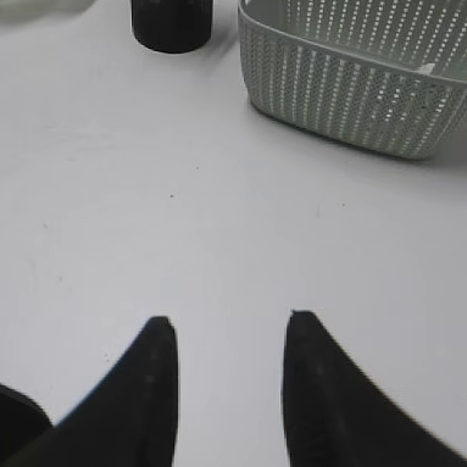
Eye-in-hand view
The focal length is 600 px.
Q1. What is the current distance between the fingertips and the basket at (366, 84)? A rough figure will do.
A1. 35 centimetres

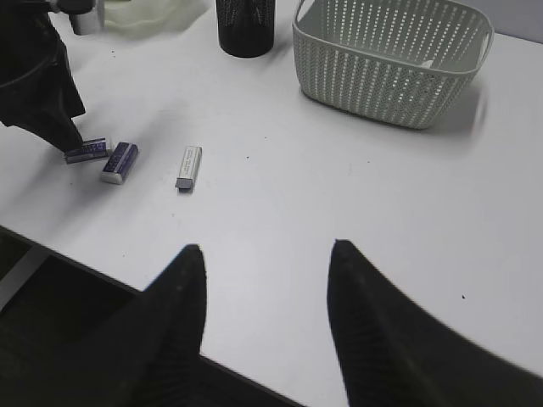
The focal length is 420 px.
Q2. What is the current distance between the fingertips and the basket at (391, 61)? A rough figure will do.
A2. 34 centimetres

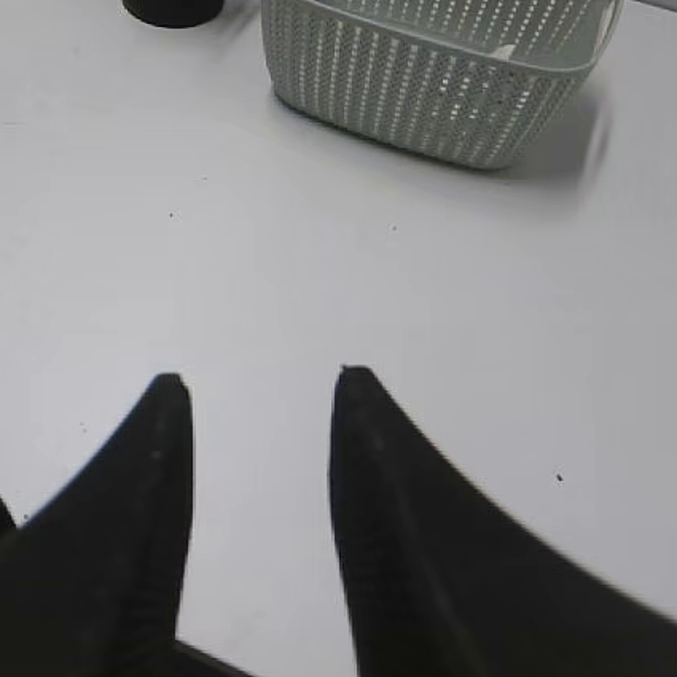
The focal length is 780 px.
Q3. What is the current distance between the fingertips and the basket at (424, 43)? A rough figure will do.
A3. 34 centimetres

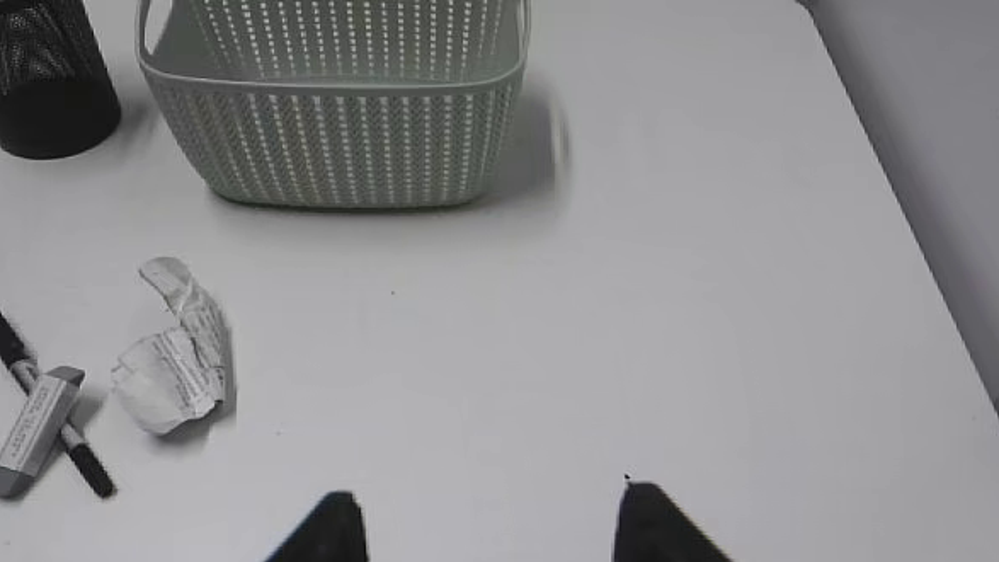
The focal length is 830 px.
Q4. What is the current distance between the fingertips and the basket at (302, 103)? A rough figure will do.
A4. 35 centimetres

